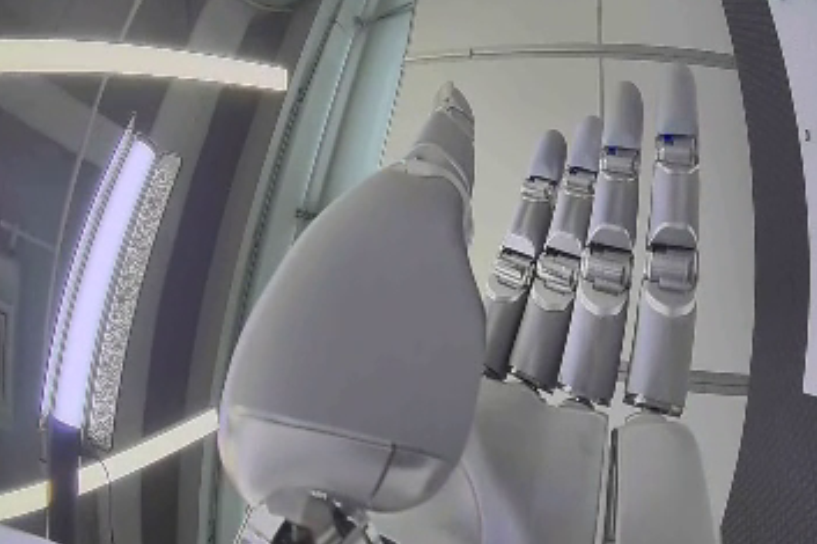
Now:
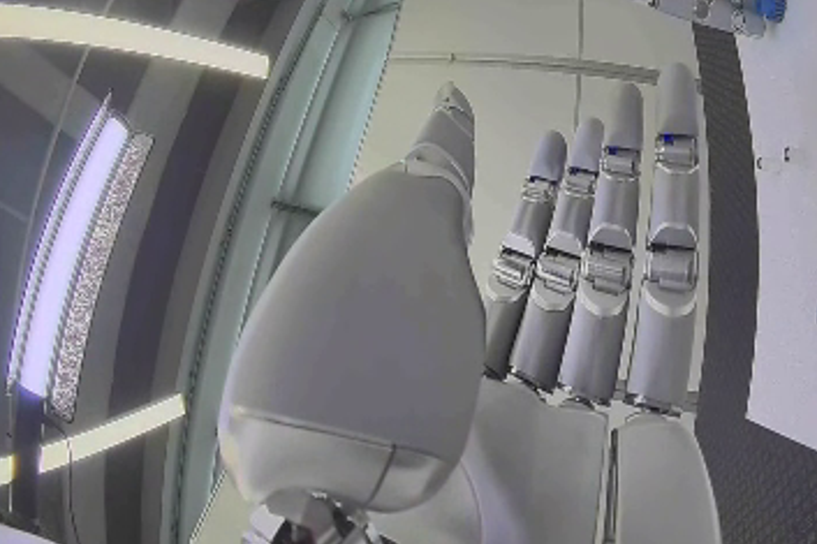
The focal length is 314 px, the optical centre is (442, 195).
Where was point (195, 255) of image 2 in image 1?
[223, 271]
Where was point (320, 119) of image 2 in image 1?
[341, 126]
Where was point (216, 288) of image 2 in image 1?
[245, 302]
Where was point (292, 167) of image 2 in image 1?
[316, 177]
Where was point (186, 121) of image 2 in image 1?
[207, 140]
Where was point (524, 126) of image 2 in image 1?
[548, 116]
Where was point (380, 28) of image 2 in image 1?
[395, 31]
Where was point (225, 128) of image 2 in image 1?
[247, 143]
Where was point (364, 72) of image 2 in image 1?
[382, 76]
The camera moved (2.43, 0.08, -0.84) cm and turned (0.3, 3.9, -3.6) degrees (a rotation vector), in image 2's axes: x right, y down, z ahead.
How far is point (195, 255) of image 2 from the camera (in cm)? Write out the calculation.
In image 1: (223, 271)
Lens distortion: too large to triangulate
Depth by eye: about 158.6 cm
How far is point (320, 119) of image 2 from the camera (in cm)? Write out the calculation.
In image 1: (341, 126)
Lens distortion: too large to triangulate
Depth by eye: about 202.7 cm
